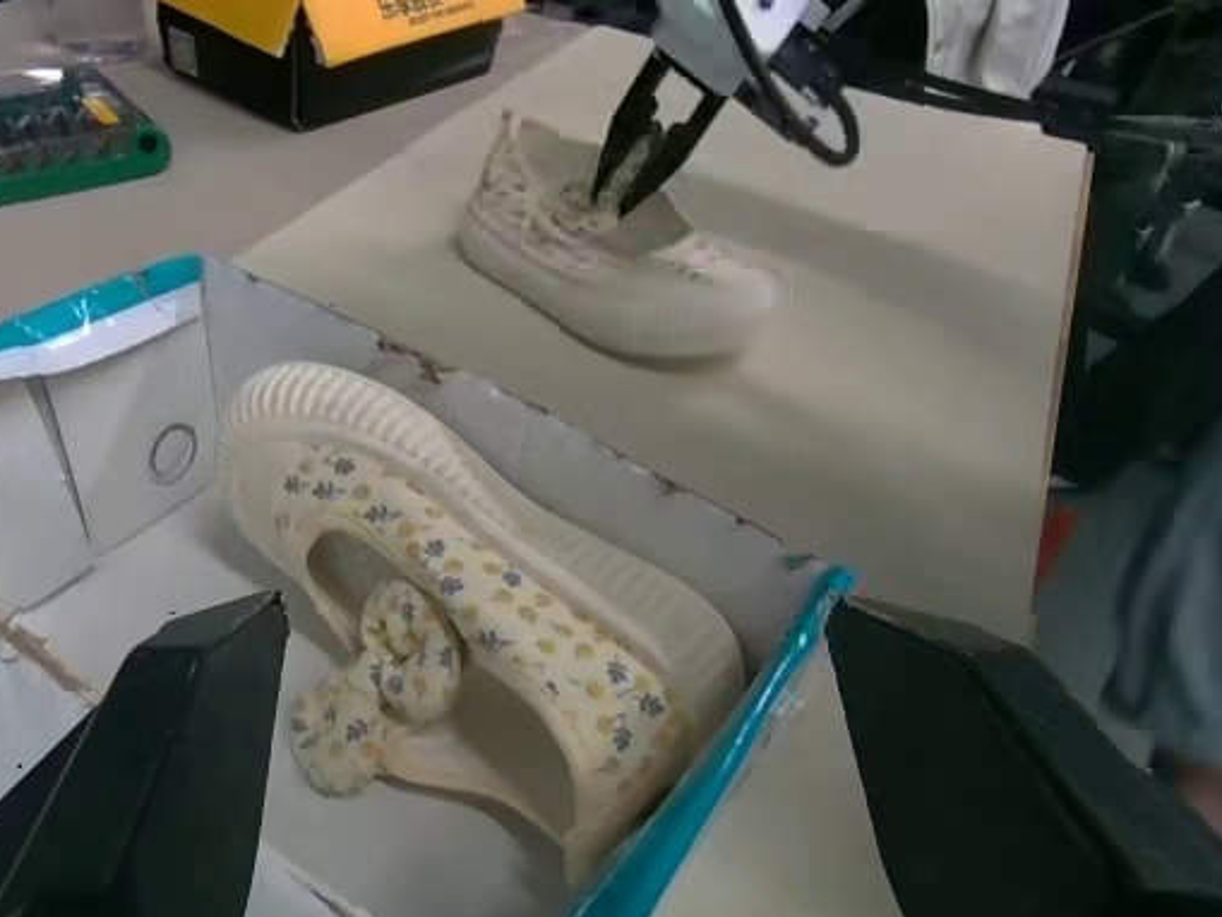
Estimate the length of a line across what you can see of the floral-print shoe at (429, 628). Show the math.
Actual size ~ 9.4 cm
Endpoints: (323, 787), (520, 494)
Size in the image = sqrt((520 - 323)**2 + (787 - 494)**2) = 353 px
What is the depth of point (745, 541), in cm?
22.9
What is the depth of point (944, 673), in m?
0.078
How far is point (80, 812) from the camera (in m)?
0.064
